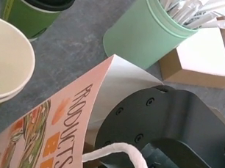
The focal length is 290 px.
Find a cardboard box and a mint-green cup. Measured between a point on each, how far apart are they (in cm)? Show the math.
Cardboard box: pixel (201, 59), depth: about 62.8 cm
Mint-green cup: pixel (146, 29), depth: about 45.3 cm
Offset across the image: about 12.5 cm
Depth offset = 62.8 - 45.3 = 17.5 cm
Straight-line distance = sqrt(offset across the image^2 + depth offset^2) = sqrt(12.5^2 + 17.5^2) = 21.5 cm
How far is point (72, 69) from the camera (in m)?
0.47
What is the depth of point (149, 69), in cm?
58.1
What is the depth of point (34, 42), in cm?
45.3
